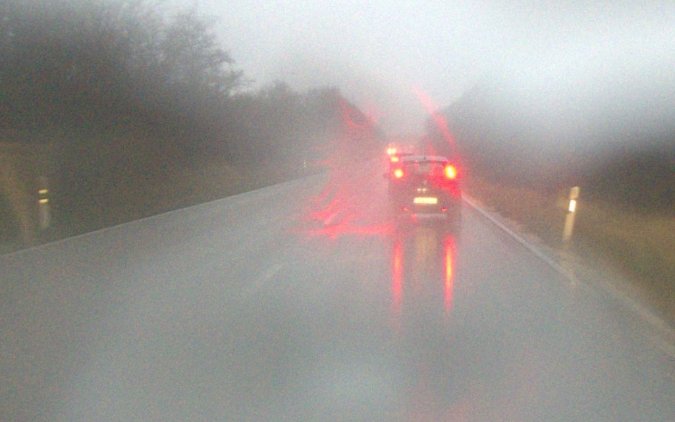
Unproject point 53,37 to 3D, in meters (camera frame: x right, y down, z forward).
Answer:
(-9.08, -5.33, 34.76)

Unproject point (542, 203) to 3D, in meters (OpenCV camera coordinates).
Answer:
(3.63, -0.13, 18.61)

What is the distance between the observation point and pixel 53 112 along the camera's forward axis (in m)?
32.2

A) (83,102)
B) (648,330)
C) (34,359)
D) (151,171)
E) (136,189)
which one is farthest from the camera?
(151,171)

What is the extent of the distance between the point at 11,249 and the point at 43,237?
107 inches

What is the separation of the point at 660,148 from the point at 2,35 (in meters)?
18.7

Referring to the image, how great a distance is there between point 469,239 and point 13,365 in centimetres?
1600

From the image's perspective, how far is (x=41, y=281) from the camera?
39.3ft

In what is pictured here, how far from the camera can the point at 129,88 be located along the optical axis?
127 feet

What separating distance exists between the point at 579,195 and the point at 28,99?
52.4ft

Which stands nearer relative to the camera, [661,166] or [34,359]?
[34,359]

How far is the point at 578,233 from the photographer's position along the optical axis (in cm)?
1855

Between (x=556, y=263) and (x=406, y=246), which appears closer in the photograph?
(x=556, y=263)

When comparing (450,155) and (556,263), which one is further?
(450,155)

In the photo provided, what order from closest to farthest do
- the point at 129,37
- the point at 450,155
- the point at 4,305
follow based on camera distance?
the point at 4,305 < the point at 450,155 < the point at 129,37

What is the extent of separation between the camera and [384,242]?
2302cm

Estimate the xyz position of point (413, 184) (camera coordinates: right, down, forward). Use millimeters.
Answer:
(1659, -555, 22938)

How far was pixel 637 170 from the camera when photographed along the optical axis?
30.9 meters

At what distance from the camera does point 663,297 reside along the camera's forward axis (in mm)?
11081

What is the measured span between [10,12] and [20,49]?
0.99m

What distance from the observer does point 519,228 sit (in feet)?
61.6

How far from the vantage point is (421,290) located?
903 inches

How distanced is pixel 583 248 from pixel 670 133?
38.0 feet
